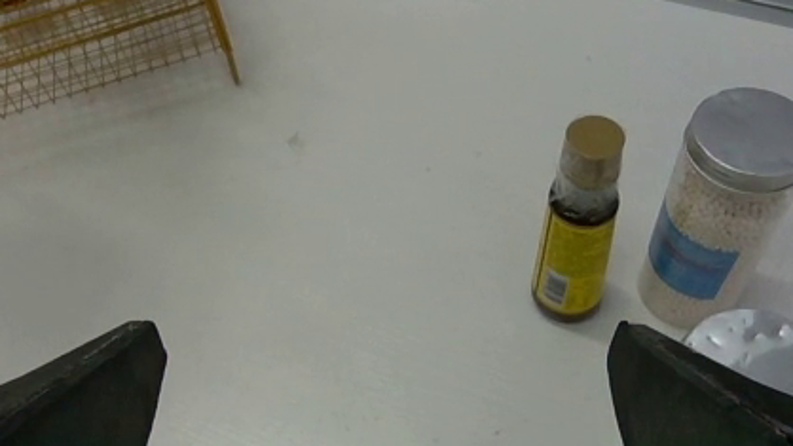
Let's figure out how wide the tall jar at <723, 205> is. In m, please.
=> 0.057 meters
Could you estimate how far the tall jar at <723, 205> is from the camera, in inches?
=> 14.0 inches
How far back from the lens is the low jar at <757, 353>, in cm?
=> 28.3 centimeters
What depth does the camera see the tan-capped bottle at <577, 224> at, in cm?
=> 38.4 centimeters
